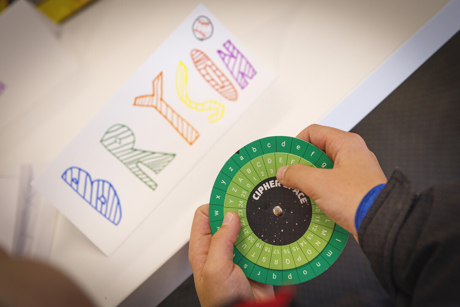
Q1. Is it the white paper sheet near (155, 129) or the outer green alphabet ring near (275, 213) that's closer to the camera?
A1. The outer green alphabet ring is nearer.

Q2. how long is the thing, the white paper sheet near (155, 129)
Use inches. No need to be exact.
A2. I'd put the white paper sheet near (155, 129) at 10 in.

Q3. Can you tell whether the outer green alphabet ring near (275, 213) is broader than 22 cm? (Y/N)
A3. N

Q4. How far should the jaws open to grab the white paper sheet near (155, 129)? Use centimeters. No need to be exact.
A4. Best guess: 11 cm.

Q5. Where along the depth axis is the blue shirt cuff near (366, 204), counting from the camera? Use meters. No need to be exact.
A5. 0.22 m, roughly.

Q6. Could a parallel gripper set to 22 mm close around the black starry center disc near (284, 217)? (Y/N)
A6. N

